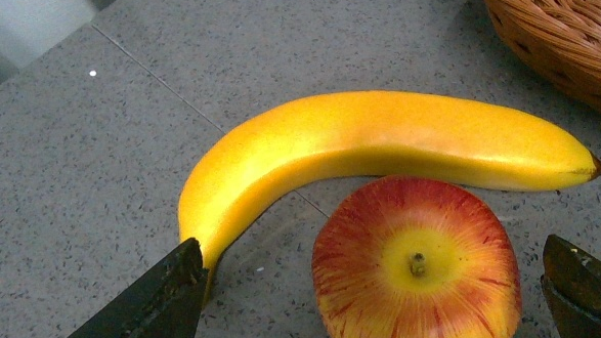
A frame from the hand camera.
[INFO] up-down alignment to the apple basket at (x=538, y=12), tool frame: 1.5 inches up
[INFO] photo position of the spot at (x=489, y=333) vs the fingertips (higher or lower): lower
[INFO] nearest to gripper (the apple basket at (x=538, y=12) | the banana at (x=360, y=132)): banana
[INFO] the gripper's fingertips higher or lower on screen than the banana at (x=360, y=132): lower
